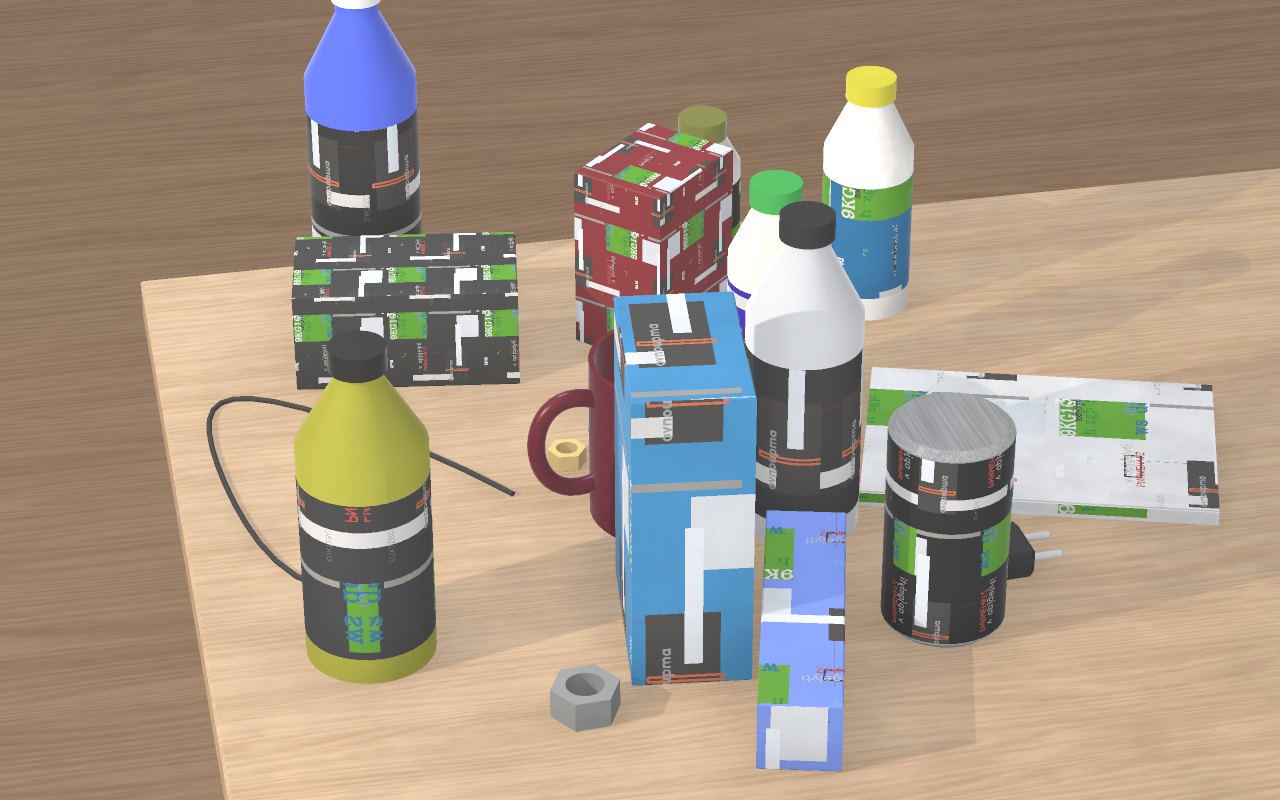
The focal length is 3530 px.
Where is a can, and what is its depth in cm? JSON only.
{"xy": [947, 518], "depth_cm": 180.9}
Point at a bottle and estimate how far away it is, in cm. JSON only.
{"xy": [806, 372], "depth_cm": 187.8}
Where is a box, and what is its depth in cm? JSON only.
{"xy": [650, 223], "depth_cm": 205.4}
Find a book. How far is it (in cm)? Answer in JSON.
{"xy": [1077, 442], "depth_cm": 201.2}
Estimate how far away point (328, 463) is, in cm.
176.6
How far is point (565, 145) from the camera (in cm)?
421.9
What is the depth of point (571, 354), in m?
2.12
